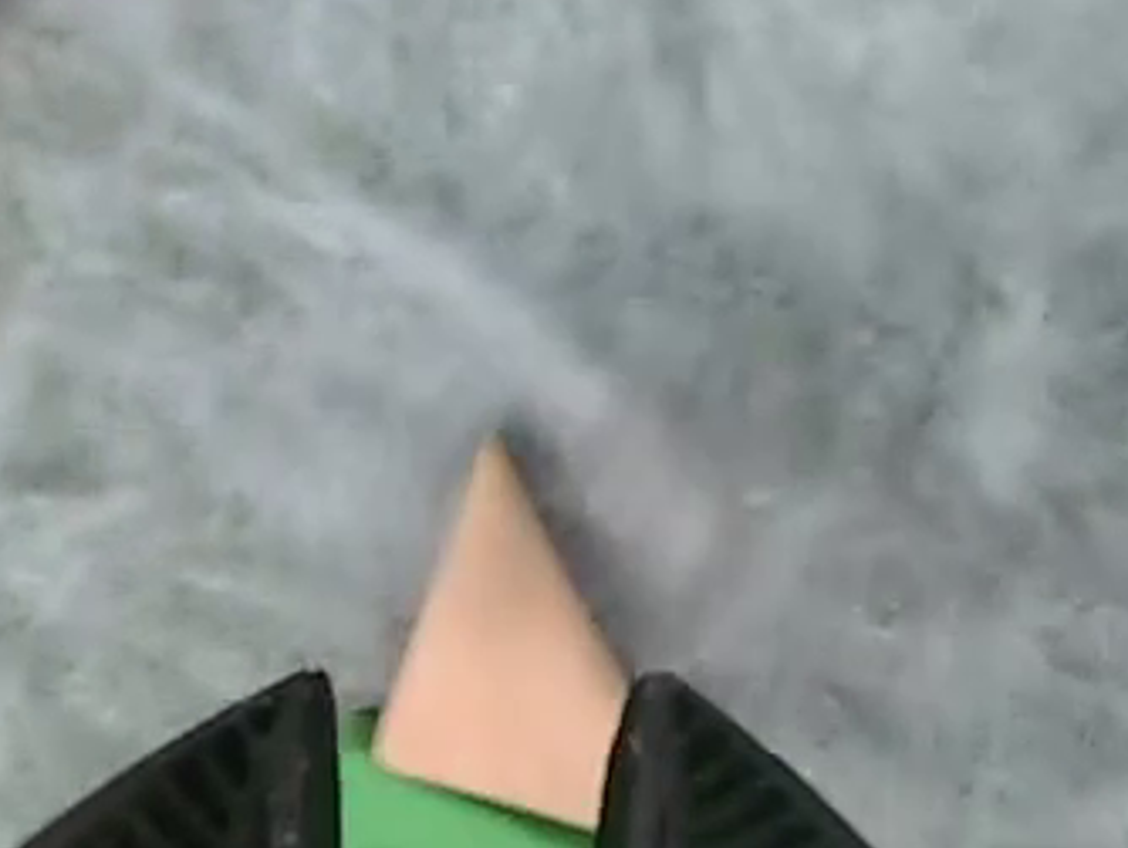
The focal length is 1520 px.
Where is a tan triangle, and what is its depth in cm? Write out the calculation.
Pixel: (498, 633)
Edge pixels: (423, 598), (621, 664)
Apparent size = √((621 − 423)² + (664 − 598)²) = 209 px
True size ≈ 2.1 cm
Distance from the camera = focal length × true size ÷ apparent size = 1520 × 2.1 ÷ 209 = 15.3 cm
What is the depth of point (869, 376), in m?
0.142
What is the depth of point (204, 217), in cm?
13.7
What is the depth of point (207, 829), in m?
0.109
